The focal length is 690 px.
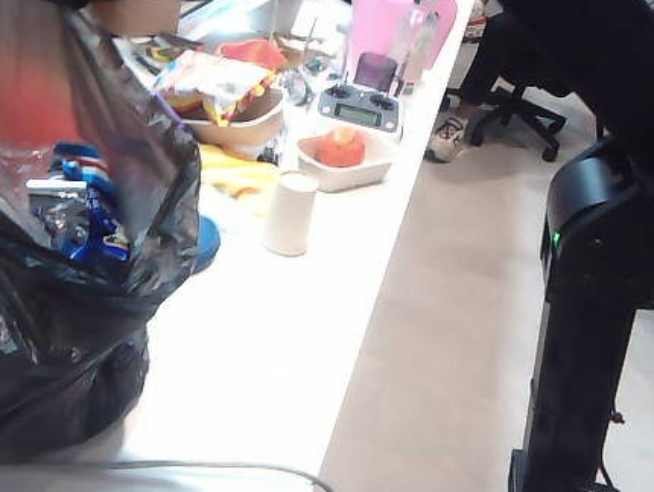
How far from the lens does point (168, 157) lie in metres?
0.58

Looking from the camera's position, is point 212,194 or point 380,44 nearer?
point 212,194

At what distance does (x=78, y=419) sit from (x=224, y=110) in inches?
22.74

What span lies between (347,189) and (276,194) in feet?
0.84

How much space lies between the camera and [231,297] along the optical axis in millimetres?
855

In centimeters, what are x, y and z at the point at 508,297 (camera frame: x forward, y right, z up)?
(246.1, 63.4, -18.3)

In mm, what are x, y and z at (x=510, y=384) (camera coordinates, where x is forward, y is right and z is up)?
(2087, 546, -415)

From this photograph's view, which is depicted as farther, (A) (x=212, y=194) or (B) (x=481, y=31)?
(B) (x=481, y=31)

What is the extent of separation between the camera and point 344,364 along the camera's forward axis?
2.637ft

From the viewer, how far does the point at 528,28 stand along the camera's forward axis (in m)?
0.35

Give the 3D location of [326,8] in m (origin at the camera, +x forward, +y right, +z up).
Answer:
(1.598, -0.004, 0.533)

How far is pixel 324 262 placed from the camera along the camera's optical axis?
969 millimetres

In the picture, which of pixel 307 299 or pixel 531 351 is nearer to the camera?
pixel 307 299

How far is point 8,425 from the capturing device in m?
0.48

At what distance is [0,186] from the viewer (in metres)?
0.55

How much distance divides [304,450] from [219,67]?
638 mm

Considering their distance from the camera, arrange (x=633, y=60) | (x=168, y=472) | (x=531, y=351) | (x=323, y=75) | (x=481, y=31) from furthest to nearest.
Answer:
(x=481, y=31) > (x=531, y=351) > (x=323, y=75) > (x=168, y=472) > (x=633, y=60)

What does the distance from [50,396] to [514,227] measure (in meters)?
2.59

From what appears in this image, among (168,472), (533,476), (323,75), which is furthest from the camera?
(323,75)

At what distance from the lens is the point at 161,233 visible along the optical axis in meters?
0.54

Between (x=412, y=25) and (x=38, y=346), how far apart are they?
45.59 inches

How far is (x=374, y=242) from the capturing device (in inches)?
41.13

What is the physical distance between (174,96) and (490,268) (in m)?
1.78
